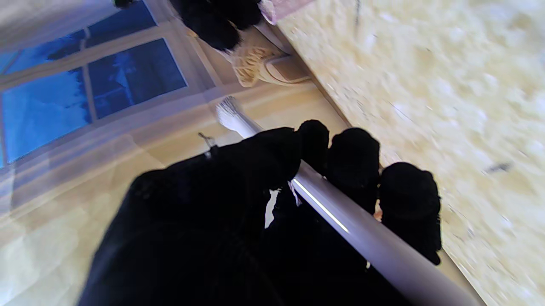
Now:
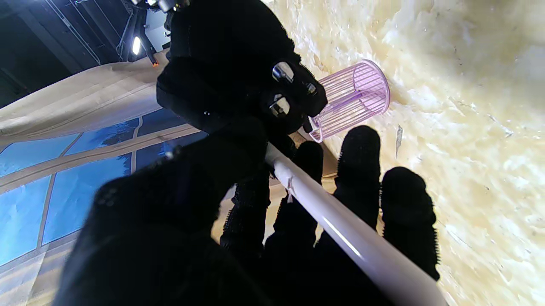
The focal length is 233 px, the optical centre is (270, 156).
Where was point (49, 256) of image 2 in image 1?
[19, 173]
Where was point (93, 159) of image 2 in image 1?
[39, 75]
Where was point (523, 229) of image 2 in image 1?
[452, 85]
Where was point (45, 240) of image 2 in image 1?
[11, 159]
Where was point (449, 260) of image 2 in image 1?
[394, 139]
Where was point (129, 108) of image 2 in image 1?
[70, 16]
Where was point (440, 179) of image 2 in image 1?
[391, 53]
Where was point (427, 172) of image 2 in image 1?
[380, 48]
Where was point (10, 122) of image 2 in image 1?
out of view
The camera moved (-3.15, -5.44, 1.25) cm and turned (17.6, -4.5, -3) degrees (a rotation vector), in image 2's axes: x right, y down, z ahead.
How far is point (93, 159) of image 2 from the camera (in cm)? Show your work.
Match in image 1: (39, 75)
Lens distortion: small
Corrected for the turn = (39, 75) rotated by (-17.6, 4.5, 3) degrees = (87, 142)
Shift in y = 142 − 159 = -17 px
Pixels from centre = 142 − 156 = -14 px
Depth = (focal length × move down − pixels from centre × move ahead) / shift = (233 × (-5.44) − (-14) × 1.25) / (-17) = (-1267.52 − (-17.5)) / (-17) = -1250.02 / (-17) = 73.5 cm
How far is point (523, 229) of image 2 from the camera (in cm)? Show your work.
Match in image 1: (452, 85)
Lens distortion: too large to triangulate
Estimated depth ≈ 20.0 cm
